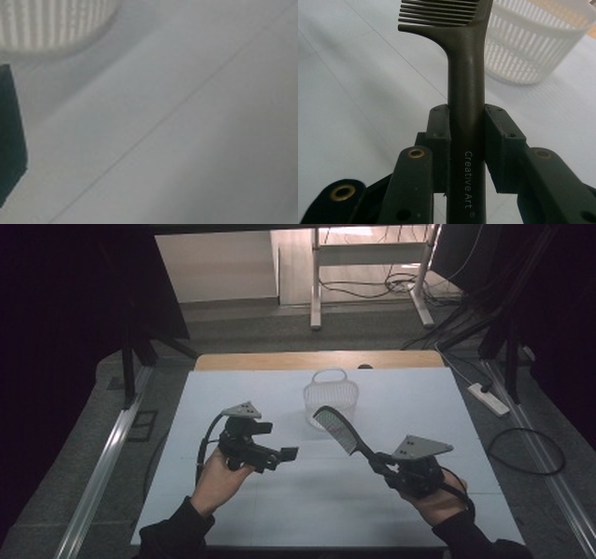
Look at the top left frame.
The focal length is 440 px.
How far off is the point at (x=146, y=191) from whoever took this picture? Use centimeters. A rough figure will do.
~26 cm
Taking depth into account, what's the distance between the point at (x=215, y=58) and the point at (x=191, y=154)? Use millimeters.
~86 mm
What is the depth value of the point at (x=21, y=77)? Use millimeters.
~284 mm
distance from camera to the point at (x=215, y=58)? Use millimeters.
~326 mm
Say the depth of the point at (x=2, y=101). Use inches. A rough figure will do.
~3 in
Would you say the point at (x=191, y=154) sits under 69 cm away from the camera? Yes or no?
yes
